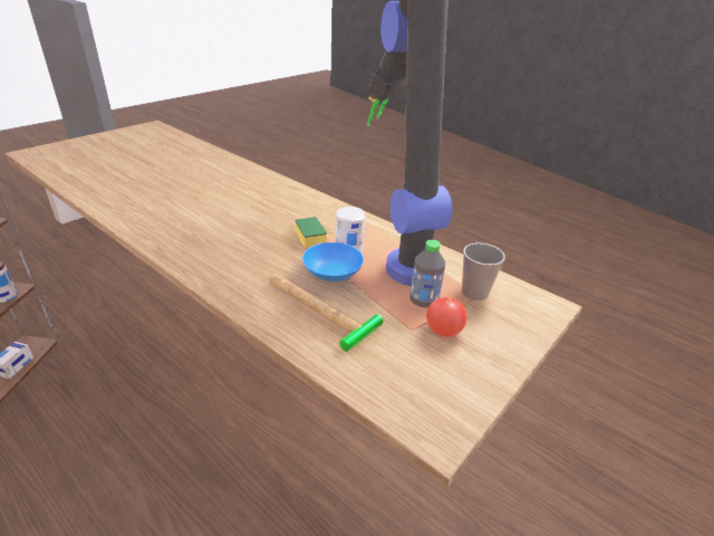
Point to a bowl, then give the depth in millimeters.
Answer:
(333,260), 1197 millimeters

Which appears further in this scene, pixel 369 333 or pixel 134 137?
pixel 134 137

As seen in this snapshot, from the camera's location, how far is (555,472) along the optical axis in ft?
5.504

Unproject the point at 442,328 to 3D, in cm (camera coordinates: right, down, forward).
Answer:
(17.2, 12.3, 95.7)

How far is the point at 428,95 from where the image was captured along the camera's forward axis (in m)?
0.958

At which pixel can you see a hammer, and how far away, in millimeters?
[331,314], 1005 millimeters

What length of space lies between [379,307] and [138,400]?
1.270 m

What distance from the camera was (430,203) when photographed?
1.043 meters

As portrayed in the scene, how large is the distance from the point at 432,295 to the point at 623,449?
1260 mm

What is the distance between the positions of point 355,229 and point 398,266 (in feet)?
0.480

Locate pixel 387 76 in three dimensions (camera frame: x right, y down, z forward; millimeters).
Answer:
(74, -459, 1136)

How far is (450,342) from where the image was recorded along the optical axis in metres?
0.983

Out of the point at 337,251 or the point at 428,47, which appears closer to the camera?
the point at 428,47

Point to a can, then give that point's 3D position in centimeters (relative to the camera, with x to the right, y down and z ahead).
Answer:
(350, 227), at (-1.5, -10.1, 117.8)

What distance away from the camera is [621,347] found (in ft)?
7.343

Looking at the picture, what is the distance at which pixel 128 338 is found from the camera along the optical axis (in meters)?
2.127

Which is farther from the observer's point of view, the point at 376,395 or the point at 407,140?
the point at 407,140

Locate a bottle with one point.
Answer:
(427, 275)

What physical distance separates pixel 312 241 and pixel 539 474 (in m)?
1.178

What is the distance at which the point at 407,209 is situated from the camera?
3.369 ft

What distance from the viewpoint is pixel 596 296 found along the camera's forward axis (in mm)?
2570
